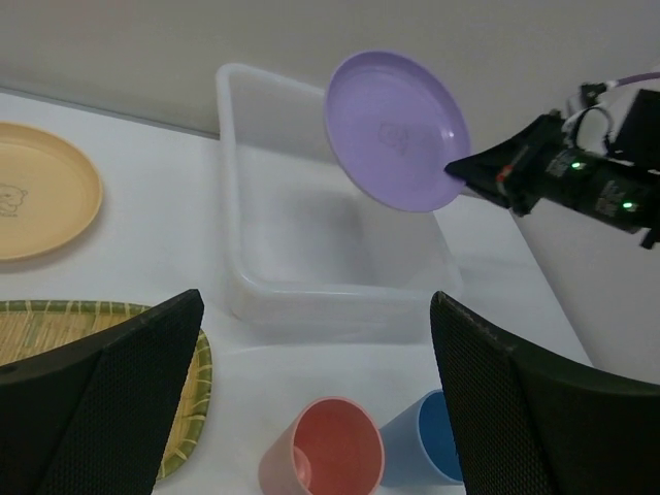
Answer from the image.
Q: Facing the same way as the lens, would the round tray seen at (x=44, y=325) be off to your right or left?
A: left
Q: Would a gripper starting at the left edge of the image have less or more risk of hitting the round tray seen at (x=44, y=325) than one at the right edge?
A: more
